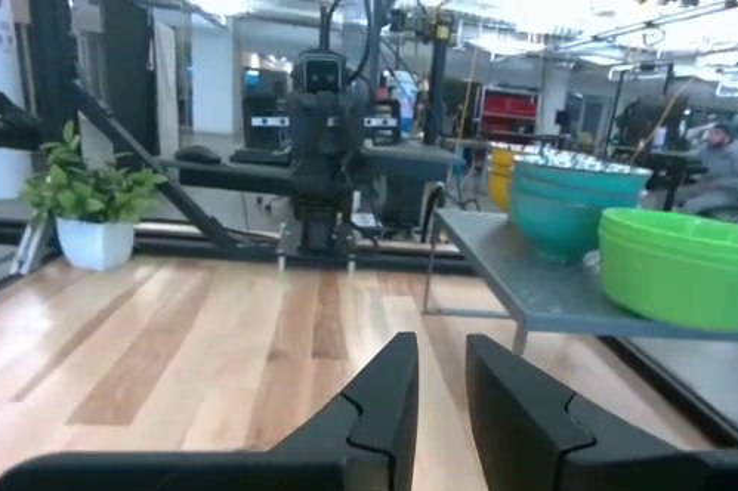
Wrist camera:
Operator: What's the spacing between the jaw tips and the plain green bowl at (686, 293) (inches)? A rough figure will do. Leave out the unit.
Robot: 10
